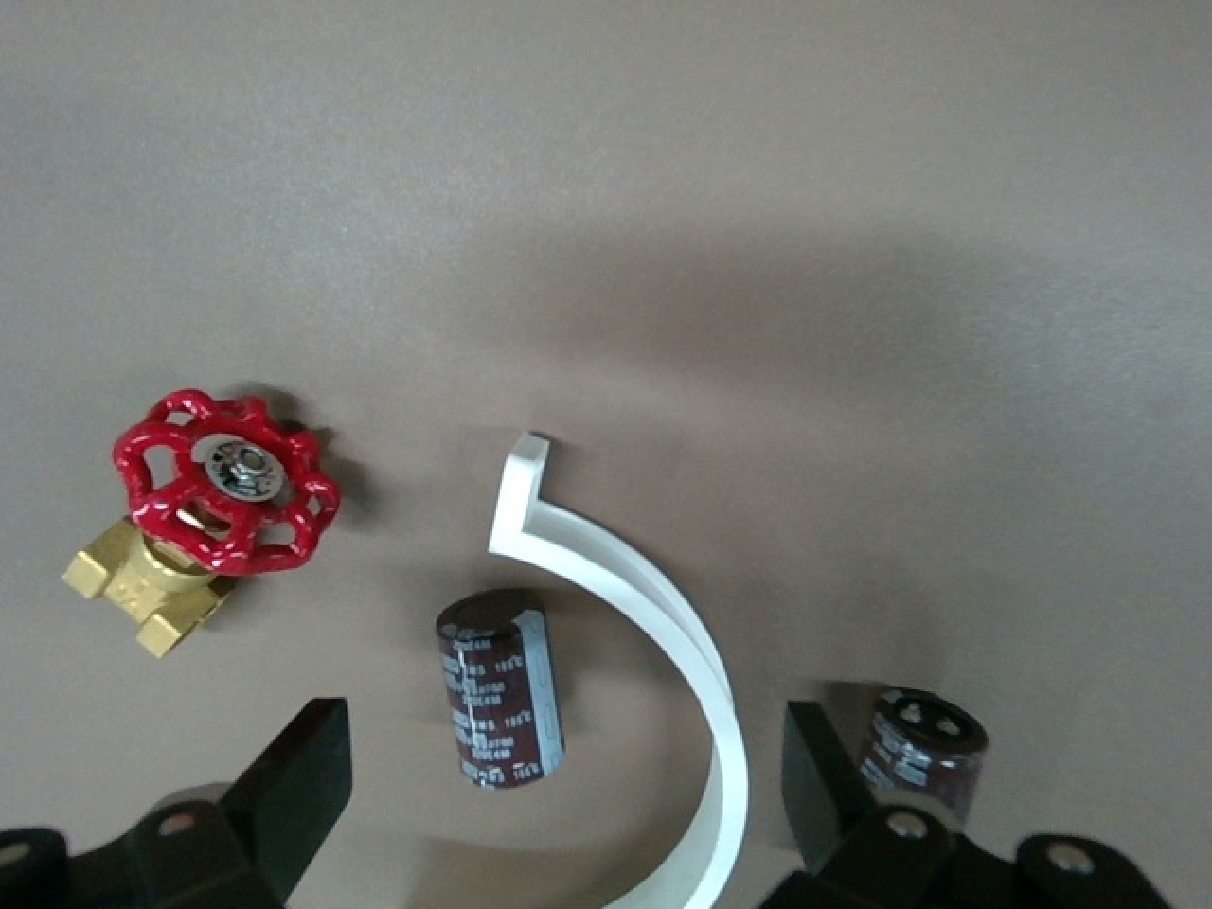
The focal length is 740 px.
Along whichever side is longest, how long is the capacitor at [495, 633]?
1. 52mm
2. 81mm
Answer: 1
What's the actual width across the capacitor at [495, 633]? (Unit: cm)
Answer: 2.8cm
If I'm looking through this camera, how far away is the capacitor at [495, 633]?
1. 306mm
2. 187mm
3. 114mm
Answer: 2
